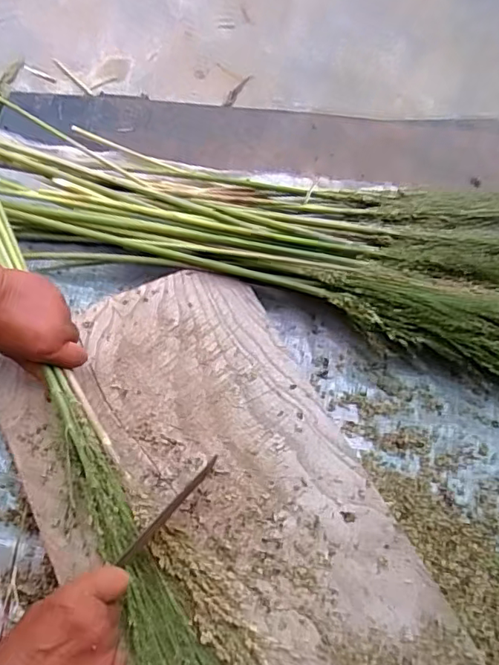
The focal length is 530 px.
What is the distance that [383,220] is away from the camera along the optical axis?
0.67 meters

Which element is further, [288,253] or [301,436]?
[288,253]

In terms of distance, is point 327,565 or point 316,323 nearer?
point 327,565

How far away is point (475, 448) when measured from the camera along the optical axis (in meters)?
0.60

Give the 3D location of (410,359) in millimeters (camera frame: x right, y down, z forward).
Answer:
(190, 35, 641)

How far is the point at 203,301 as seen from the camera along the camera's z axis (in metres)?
0.59

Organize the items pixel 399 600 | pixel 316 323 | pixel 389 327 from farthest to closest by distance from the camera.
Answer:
1. pixel 316 323
2. pixel 389 327
3. pixel 399 600

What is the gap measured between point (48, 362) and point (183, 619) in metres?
0.26

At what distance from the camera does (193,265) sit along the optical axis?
609mm

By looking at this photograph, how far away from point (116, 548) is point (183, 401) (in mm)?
157

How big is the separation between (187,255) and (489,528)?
0.44 meters

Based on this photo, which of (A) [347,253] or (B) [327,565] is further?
(A) [347,253]

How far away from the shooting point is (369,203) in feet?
2.26

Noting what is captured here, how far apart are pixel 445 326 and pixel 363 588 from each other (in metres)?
0.28

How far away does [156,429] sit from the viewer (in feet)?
1.70

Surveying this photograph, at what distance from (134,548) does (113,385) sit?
166 millimetres

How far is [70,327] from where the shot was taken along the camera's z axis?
19.42 inches

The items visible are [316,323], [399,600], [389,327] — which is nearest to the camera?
[399,600]

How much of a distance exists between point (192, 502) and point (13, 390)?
0.708 ft

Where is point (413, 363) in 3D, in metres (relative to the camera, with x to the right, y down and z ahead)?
(0.194, 0.039, 0.640)

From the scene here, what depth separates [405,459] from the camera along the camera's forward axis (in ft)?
1.91

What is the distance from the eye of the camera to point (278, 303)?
653mm

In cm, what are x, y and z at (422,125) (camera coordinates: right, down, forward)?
(25.5, -30.6, 83.7)
